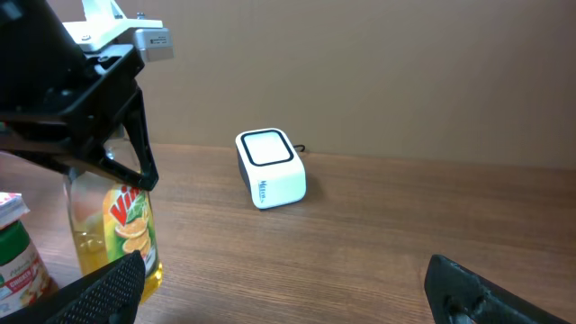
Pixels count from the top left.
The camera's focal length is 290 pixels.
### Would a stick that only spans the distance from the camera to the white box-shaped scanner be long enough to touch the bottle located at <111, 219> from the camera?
Yes

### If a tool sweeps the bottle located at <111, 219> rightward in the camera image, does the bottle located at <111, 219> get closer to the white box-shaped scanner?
Yes

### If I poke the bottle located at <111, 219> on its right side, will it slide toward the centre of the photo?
No

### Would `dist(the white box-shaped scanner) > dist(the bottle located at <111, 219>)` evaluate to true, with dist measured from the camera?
Yes

